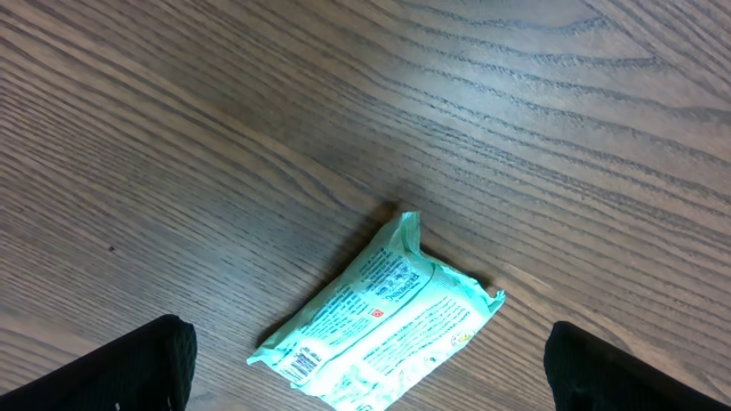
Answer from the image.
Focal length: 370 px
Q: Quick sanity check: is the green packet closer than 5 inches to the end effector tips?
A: yes
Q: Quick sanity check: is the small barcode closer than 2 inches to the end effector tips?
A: no
